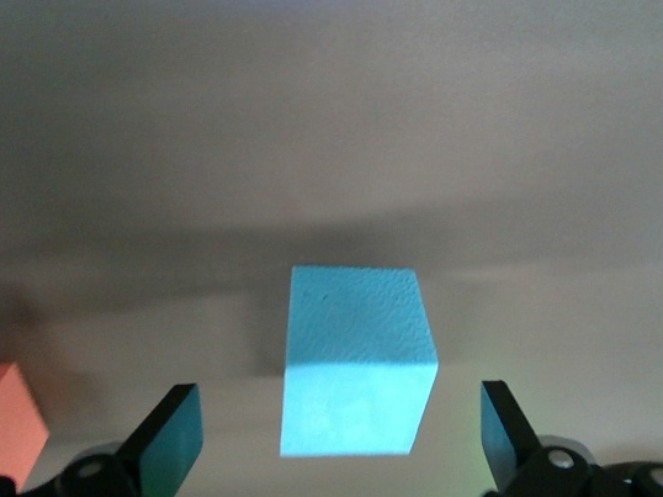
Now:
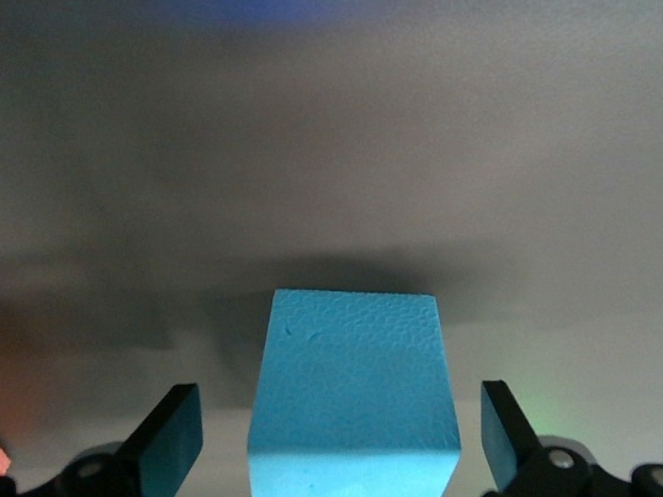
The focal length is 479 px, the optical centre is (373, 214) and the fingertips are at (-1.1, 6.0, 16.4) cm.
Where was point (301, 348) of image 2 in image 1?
[316, 305]
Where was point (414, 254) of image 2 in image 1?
[400, 223]
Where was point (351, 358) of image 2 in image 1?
[355, 310]
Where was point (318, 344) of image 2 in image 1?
[329, 302]
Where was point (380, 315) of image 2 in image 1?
[374, 282]
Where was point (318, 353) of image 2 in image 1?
[330, 307]
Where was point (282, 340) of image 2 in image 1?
[302, 300]
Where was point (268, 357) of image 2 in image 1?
[292, 311]
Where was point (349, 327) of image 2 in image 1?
[351, 290]
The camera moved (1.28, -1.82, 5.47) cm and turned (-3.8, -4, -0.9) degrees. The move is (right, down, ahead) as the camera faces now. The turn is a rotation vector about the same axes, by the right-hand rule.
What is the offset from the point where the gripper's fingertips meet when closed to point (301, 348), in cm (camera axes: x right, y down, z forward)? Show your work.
Match in image 1: (316, 305)
Lens distortion: small
Without the rotation = (316, 305) rotated by (3.8, 4, 0.9) degrees = (349, 271)
Shift in y = 271 - 348 = -77 px
Pixels from centre = 271 - 214 = 57 px
Depth = (focal length × move down - pixels from centre × move ahead) / shift = (479 × (-1.82) - 57 × 5.47) / (-77) = (-871.78 - 311.79) / (-77) = -1183.57 / (-77) = 15.4 cm
Right of the camera = (x - centre x) × depth / focal length = (301 - 373) × 15.4 / 479 = -2.3 cm
Down from the camera = (y - centre y) × depth / focal length = (348 - 214) × 15.4 / 479 = 4.3 cm
Offset = (right, down, depth) - fingertips = (-2.3, 4.3, 15.4) - (-1.1, 6.0, 16.4) = (-1.2, -1.7, -1.0) cm
Would the fingertips close on that exact spot? maybe
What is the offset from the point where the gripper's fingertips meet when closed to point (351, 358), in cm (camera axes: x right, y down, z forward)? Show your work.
Match in image 1: (355, 310)
Lens distortion: small
Without the rotation = (355, 310) rotated by (3.8, 4, 0.9) degrees = (387, 277)
Shift in y = 277 - 358 = -81 px
Pixels from centre = 277 - 214 = 63 px
Depth = (focal length × move down - pixels from centre × move ahead) / shift = (479 × (-1.82) - 63 × 5.47) / (-81) = (-871.78 - 344.61) / (-81) = -1216.39 / (-81) = 15.0 cm
Right of the camera = (x - centre x) × depth / focal length = (351 - 373) × 15.0 / 479 = -0.7 cm
Down from the camera = (y - centre y) × depth / focal length = (358 - 214) × 15.0 / 479 = 4.5 cm
Offset = (right, down, depth) - fingertips = (-0.7, 4.5, 15.0) - (-1.1, 6.0, 16.4) = (0.4, -1.5, -1.4) cm
Would the fingertips close on that exact spot? maybe
